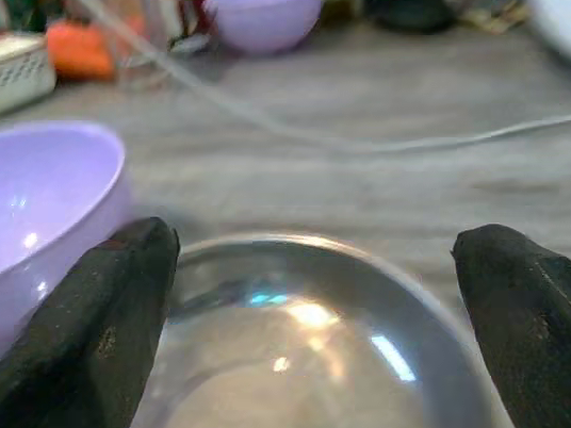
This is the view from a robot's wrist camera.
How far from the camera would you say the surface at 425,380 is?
0.14 metres.
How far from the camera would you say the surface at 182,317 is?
0.17 metres.
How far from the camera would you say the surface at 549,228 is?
0.21 metres.
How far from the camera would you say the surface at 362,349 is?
0.16 metres.
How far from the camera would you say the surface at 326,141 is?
0.31 metres.
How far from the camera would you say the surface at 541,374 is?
0.07 metres.
